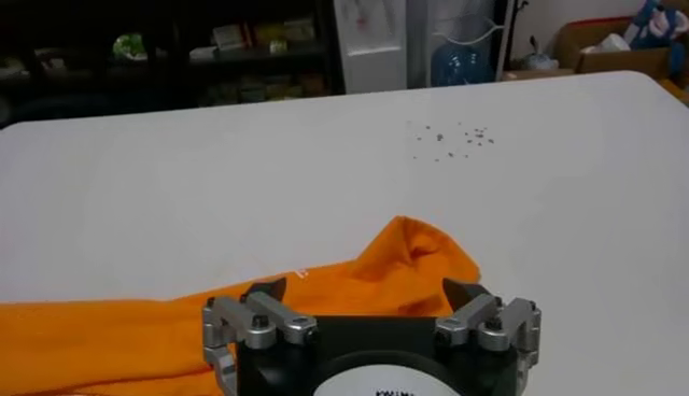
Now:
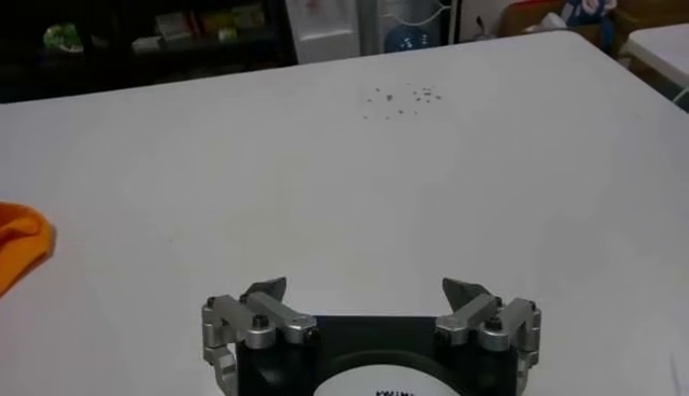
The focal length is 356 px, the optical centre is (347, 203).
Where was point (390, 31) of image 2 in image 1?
[438, 49]
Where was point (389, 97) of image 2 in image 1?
[439, 137]
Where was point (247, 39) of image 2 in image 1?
[296, 52]
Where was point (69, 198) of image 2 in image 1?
[127, 218]
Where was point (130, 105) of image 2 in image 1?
[187, 126]
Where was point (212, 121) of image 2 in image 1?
[262, 148]
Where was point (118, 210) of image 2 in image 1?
[171, 234]
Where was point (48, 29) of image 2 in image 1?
[118, 39]
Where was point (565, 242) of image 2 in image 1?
[620, 318]
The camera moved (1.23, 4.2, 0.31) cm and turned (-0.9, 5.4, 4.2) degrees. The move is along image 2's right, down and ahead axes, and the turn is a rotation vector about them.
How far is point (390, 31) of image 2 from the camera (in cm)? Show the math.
In image 1: (438, 49)
Lens distortion: small
Without the rotation = (438, 49) rotated by (0.9, -5.4, -4.2) degrees = (392, 40)
Disparity in y = 40 - 31 = 9 px, too small to triangulate
Depth ≈ 168.6 cm
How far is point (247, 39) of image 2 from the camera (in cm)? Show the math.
In image 1: (296, 52)
Lens distortion: small
Without the rotation = (296, 52) rotated by (0.9, -5.4, -4.2) degrees = (249, 48)
Disparity in y = 48 - 39 = 9 px, too small to triangulate
Depth ≈ 163.5 cm
